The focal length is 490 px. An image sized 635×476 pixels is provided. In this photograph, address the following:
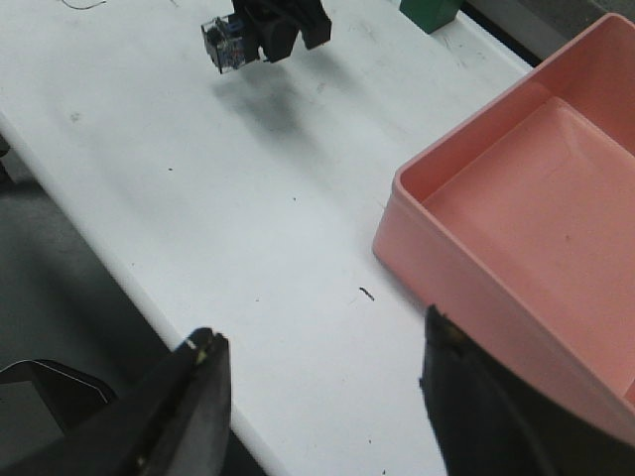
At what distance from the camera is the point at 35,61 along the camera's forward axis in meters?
0.438

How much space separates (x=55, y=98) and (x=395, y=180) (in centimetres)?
30.5

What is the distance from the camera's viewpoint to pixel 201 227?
0.391 m

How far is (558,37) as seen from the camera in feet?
1.681

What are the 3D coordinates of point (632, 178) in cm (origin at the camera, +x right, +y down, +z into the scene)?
(31.6, -4.8, 48.9)

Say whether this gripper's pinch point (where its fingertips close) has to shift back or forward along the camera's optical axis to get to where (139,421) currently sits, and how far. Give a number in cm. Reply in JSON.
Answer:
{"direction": "back", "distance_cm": 4.3}

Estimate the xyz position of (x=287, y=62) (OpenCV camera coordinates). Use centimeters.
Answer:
(-2.7, -16.4, 49.2)

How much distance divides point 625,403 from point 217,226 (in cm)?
29.4

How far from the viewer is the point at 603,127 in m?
0.508

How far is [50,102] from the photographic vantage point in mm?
421

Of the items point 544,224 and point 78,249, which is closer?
point 544,224

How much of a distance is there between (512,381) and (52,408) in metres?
0.881

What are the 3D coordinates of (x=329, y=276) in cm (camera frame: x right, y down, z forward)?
(1.2, 4.0, 39.0)

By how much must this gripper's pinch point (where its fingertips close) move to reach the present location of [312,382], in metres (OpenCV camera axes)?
(-0.005, 0.079, 0.232)

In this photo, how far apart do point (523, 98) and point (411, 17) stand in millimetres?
194

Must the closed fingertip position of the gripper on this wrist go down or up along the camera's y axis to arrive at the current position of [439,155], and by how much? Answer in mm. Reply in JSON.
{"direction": "up", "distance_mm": 84}

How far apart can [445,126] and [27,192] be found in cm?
104.8

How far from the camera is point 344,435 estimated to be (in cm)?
33.5

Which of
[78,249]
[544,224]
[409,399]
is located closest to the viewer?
[409,399]

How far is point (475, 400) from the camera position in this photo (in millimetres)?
82

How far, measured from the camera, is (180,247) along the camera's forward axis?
0.379m

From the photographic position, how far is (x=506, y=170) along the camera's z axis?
0.466 meters

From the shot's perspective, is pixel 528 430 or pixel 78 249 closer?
pixel 528 430

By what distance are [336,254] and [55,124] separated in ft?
0.849

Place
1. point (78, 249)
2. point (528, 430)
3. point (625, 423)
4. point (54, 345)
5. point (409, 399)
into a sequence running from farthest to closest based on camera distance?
point (78, 249), point (54, 345), point (409, 399), point (625, 423), point (528, 430)

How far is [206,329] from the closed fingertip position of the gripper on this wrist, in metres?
0.030
